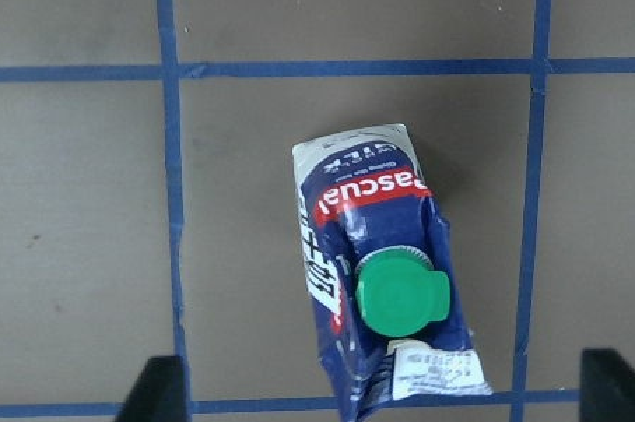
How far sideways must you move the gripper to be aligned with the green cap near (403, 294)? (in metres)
0.014 m right
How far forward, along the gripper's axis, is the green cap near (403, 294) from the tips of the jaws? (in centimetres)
7.8 cm
